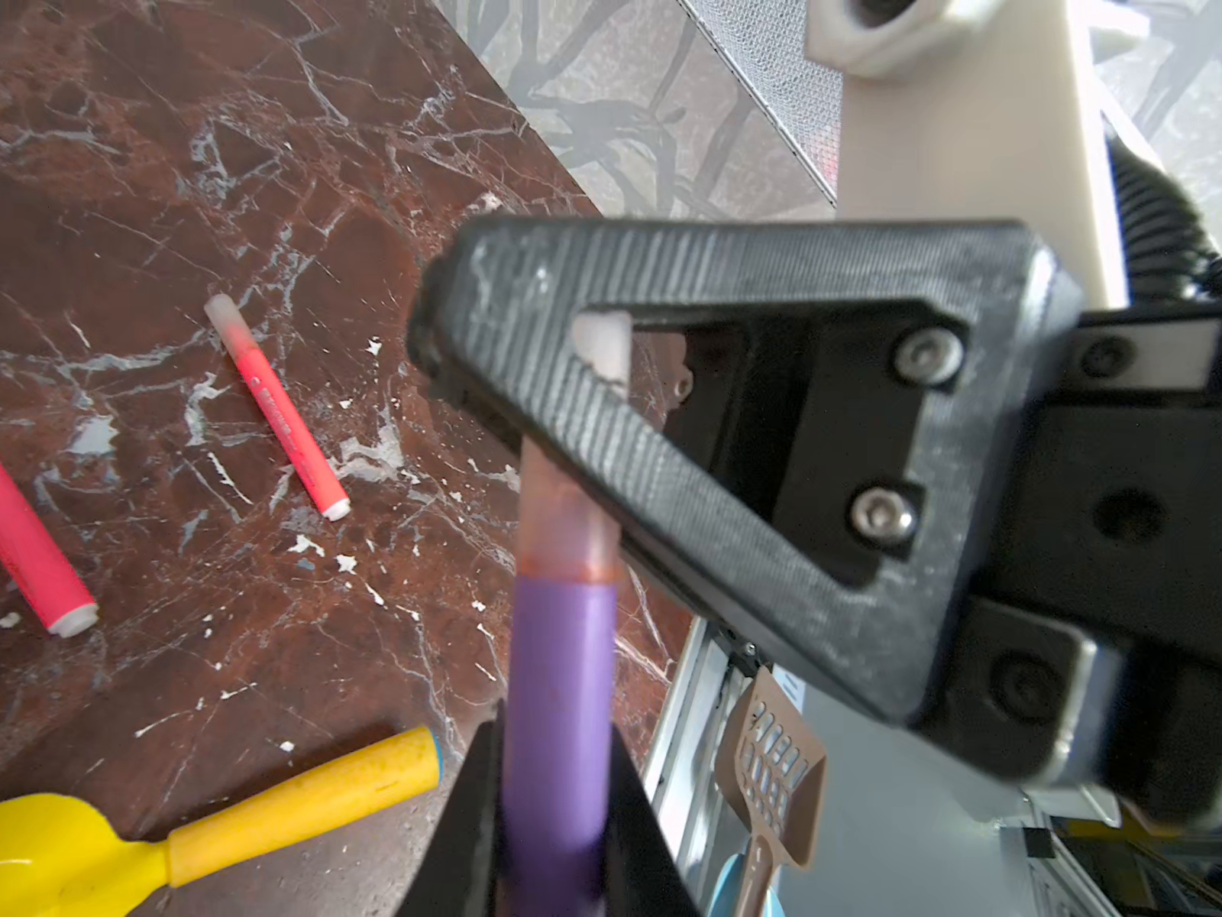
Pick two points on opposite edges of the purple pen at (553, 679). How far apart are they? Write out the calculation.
Real size ≈ 1.3 cm
Opposite edges: (509, 677), (612, 683)
Size in the image = √((612 - 509)² + (683 - 677)²) = 103 px
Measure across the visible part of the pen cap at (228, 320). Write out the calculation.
Real size ≈ 3.4 cm
Opposite edges: (214, 296), (246, 352)
Size in the image = √((246 - 214)² + (352 - 296)²) = 64 px
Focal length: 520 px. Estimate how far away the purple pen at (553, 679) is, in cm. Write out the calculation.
Distance = focal length × real size / size in the image = 520 × 1.3 / 103 = 6.6 cm
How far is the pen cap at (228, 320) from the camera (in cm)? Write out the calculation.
Distance = focal length × real size / size in the image = 520 × 3.4 / 64 = 27.6 cm
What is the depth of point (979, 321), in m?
0.070
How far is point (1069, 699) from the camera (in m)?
0.061
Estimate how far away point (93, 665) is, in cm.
20.4
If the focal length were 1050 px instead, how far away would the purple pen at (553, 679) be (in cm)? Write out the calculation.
Distance = focal length × real size / size in the image = 1050 × 1.3 / 103 = 13.3 cm
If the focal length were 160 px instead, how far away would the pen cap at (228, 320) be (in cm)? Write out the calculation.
Distance = focal length × real size / size in the image = 160 × 3.4 / 64 = 8.5 cm
